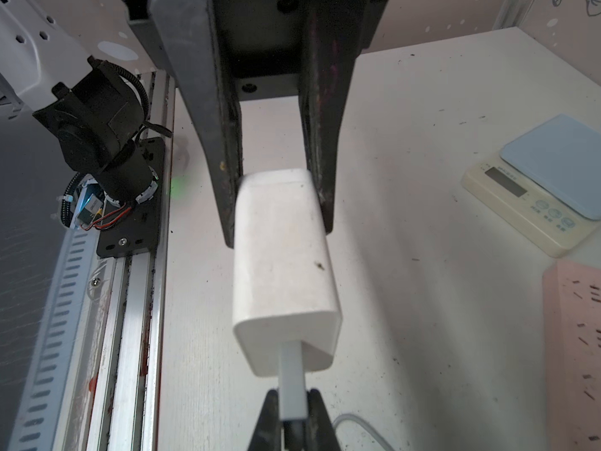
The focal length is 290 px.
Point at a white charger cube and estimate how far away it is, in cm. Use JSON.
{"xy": [284, 286], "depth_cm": 8.0}
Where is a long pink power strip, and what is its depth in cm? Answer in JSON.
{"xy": [597, 427], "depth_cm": 21.2}
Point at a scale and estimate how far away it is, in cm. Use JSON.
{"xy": [561, 178], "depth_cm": 33.1}
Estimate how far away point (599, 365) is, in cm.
23.3
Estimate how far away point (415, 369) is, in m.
0.266
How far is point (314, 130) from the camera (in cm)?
10.2
